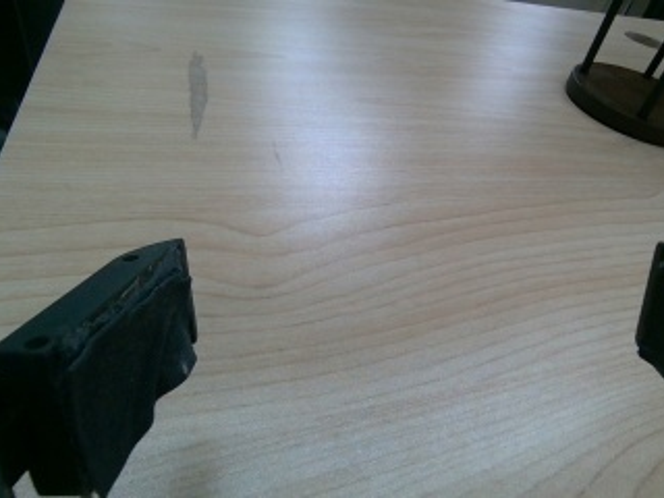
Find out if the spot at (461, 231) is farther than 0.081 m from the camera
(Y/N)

Y.

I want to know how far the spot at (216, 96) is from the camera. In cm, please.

24.1 cm from the camera.

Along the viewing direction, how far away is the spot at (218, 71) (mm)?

Estimated at 262 mm.

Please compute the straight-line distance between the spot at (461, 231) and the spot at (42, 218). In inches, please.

Close to 6.2 in.

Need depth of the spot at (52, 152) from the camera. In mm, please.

The camera is 190 mm from the spot at (52, 152).

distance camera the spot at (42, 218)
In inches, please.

Estimated at 6.5 in.

